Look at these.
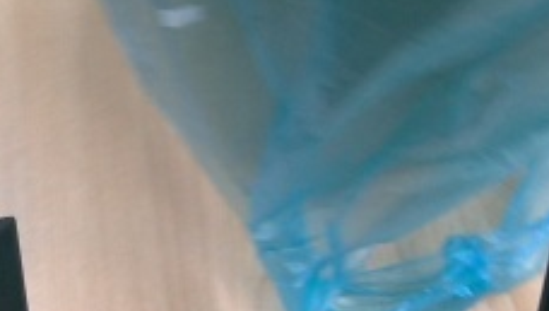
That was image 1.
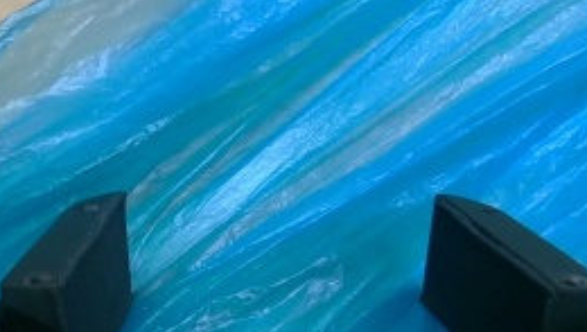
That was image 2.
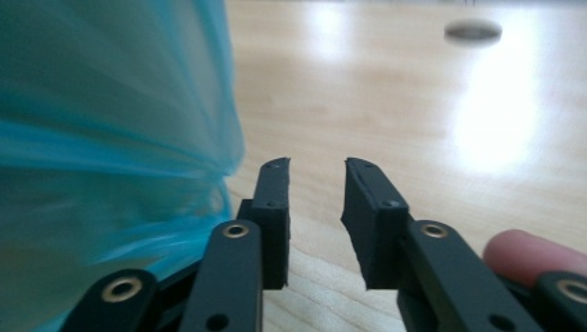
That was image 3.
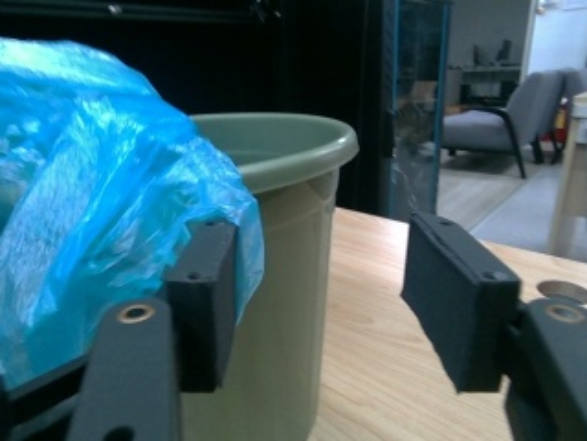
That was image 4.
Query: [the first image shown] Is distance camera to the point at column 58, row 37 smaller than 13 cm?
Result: No
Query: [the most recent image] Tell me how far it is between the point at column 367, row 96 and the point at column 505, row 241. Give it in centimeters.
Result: 113.5 cm
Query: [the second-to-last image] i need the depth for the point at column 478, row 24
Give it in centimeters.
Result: 30.4 cm
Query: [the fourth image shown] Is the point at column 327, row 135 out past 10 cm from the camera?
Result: Yes
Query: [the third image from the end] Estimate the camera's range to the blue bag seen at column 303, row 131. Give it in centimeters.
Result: 16.2 cm
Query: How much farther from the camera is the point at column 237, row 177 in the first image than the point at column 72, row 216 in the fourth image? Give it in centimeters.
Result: 13.1 cm
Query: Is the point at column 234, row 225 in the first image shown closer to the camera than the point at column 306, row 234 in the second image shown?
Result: No
